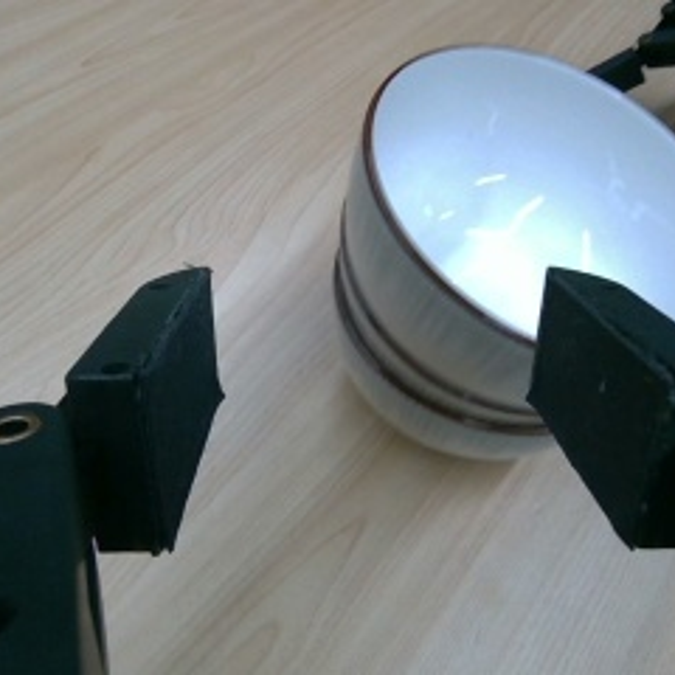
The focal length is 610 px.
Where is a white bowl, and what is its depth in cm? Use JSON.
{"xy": [504, 156], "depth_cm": 20.3}
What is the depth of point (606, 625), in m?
0.226
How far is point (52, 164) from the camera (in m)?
0.319
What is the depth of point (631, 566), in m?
0.238
